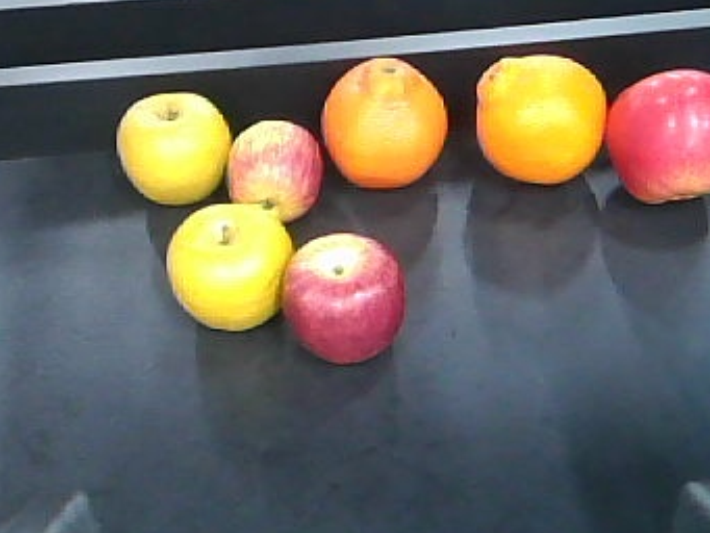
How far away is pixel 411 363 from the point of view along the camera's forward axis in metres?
0.642

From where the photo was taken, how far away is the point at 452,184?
0.761 m

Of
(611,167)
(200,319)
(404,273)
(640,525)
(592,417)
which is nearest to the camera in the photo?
(640,525)

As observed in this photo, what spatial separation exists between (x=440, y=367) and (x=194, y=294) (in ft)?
0.518

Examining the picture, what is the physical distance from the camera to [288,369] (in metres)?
0.643

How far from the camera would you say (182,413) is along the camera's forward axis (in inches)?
24.55

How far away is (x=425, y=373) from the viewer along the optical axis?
2.083 feet

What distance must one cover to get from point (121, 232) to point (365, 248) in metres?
0.210

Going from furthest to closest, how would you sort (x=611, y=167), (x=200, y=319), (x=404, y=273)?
1. (x=611, y=167)
2. (x=404, y=273)
3. (x=200, y=319)

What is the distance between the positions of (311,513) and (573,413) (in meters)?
0.166

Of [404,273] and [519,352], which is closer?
[519,352]

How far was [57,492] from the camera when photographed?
58.8cm

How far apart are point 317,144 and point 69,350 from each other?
0.717ft

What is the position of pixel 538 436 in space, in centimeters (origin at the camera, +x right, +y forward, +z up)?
(10.7, 59.8, -9.9)

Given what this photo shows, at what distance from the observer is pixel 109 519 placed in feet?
1.882

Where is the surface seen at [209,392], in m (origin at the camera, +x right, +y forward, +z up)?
(-0.089, 0.634, -0.077)

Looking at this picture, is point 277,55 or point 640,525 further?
point 277,55

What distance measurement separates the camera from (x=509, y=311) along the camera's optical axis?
668 millimetres

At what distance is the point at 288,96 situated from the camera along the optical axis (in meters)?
0.782

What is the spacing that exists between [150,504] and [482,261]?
0.272m

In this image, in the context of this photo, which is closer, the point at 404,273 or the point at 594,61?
the point at 404,273

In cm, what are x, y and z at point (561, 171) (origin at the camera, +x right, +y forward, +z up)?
(14.4, 71.9, 6.6)

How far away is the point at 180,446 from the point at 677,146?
369mm
